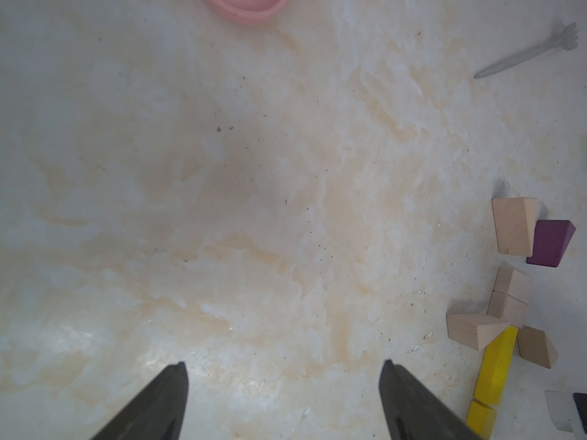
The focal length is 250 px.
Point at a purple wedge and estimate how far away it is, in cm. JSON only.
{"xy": [549, 243], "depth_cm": 30.2}
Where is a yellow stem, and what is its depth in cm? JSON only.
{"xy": [496, 365], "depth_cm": 27.5}
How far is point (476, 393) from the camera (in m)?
0.28
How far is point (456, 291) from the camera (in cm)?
25.5
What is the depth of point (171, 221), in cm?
13.7
